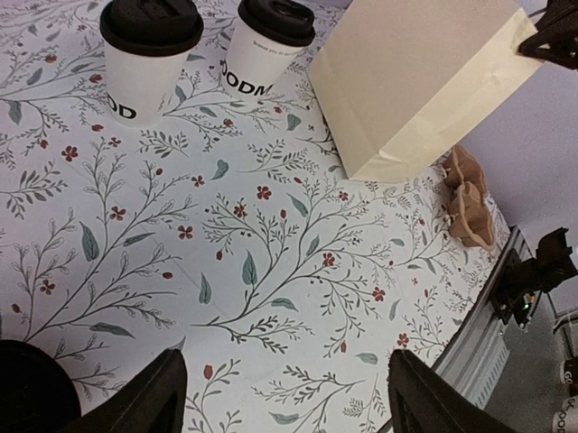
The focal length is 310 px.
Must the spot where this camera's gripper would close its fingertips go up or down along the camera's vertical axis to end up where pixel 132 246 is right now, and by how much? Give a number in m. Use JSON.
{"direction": "up", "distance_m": 0.023}

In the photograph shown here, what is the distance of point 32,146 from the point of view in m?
0.22

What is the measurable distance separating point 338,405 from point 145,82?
0.33m

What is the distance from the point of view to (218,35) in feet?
1.31

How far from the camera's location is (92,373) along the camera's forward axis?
0.17 meters

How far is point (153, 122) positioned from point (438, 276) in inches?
15.94

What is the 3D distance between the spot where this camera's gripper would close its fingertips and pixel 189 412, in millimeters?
161

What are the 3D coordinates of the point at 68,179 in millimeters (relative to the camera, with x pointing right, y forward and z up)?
(-193, 225, 29)

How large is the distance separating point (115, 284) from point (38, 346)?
83 millimetres

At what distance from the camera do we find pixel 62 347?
17.1 cm

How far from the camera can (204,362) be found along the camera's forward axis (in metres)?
0.22

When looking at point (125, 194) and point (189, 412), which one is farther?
point (125, 194)

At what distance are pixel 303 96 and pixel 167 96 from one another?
21.5 centimetres

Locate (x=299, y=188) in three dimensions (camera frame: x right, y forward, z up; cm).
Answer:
(1.4, 33.8, 2.5)

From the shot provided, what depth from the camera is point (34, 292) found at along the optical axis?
176 millimetres

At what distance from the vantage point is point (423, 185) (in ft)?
1.51

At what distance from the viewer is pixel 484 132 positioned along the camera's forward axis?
0.61 meters

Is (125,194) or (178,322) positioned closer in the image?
(178,322)

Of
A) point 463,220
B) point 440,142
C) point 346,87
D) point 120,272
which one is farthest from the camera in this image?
point 463,220

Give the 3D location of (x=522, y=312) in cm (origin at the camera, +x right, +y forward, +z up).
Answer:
(46.1, 45.8, -19.6)

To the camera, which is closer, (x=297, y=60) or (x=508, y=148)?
(x=297, y=60)

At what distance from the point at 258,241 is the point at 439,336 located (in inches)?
10.44

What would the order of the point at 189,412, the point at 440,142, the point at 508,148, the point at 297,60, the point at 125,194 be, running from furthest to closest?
the point at 508,148 → the point at 297,60 → the point at 440,142 → the point at 125,194 → the point at 189,412

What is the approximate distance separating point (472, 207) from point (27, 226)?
597 millimetres

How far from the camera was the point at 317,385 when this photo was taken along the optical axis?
24.9 cm

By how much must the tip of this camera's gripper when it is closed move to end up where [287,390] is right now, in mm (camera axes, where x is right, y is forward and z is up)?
(1, 142, -102)

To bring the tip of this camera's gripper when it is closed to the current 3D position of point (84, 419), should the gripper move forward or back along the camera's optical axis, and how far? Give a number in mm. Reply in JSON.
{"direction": "back", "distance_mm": 44}
